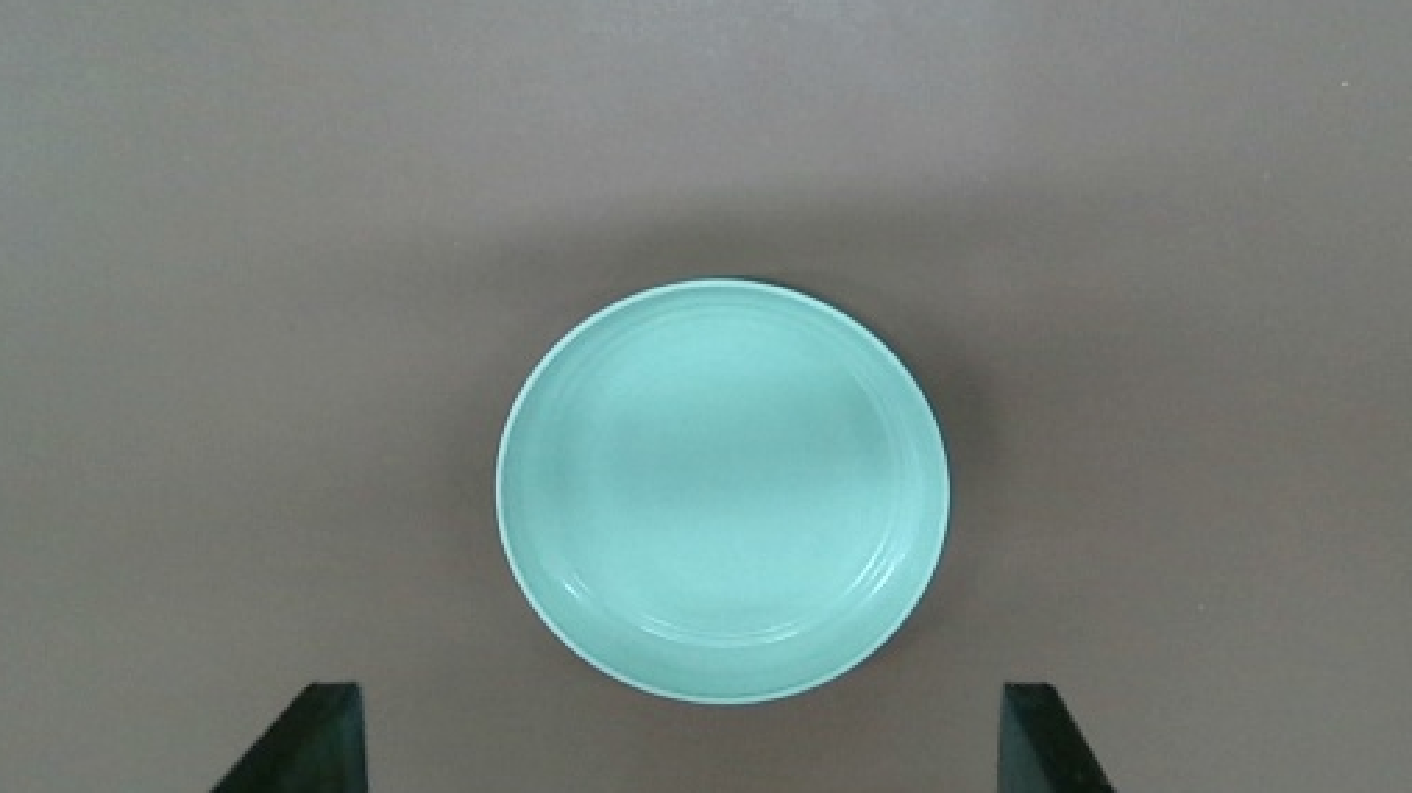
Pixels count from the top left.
The real width of the green plate located at (722, 466) is roughly 196 millimetres.
The distance from the camera to the green plate located at (722, 466) is 486 millimetres.
